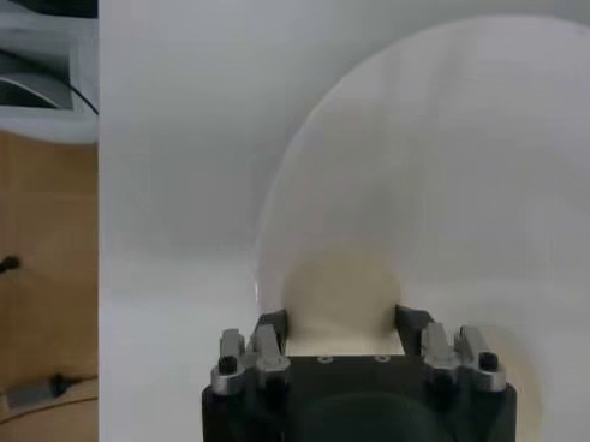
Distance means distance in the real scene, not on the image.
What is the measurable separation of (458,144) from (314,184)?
9.9 centimetres

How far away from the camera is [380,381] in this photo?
0.494 ft

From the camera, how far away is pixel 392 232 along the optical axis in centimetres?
26.0

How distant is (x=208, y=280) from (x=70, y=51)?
2.355 feet

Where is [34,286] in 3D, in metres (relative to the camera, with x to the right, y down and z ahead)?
(-0.676, 0.171, 1.075)

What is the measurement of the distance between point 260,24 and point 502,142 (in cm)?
17.7

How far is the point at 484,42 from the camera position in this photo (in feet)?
0.77

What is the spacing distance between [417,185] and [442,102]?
0.180ft

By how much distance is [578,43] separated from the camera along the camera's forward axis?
233mm

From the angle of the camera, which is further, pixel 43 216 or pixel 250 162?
pixel 43 216

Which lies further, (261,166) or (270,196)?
(261,166)

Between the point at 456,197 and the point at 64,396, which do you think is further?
the point at 64,396

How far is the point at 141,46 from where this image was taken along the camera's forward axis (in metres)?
0.27

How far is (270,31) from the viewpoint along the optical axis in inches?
10.29

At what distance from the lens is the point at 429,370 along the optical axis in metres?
0.15

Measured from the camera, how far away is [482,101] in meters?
0.25

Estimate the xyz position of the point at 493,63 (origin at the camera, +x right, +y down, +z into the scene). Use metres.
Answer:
(0.125, -0.099, 0.240)
